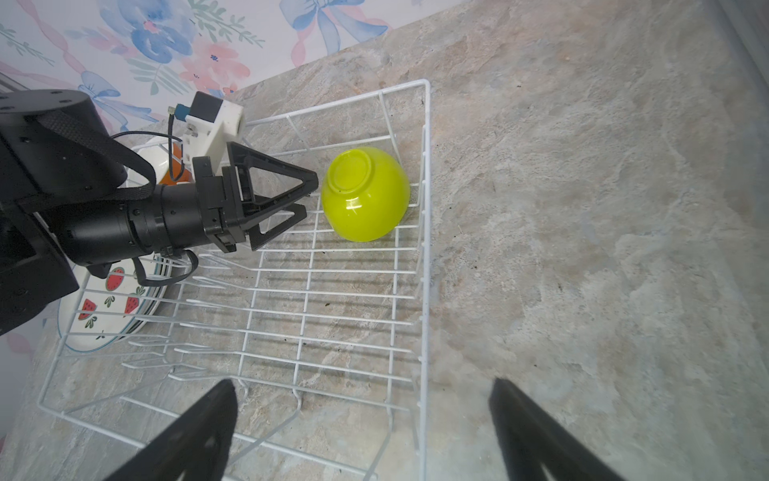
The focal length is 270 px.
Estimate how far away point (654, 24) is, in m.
0.306
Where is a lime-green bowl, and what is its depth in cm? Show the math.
Location: (365, 193)
Edge pixels: (344, 152), (385, 234)
Apparent span = √((385 - 344)² + (234 - 152)²) = 92 px
Actual span ≈ 9.7 cm
Distance = focal length · actual span / apparent span = 270 · 9.7 / 92 = 28.5 cm
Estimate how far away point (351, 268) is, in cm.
34.9
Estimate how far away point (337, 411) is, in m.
0.303
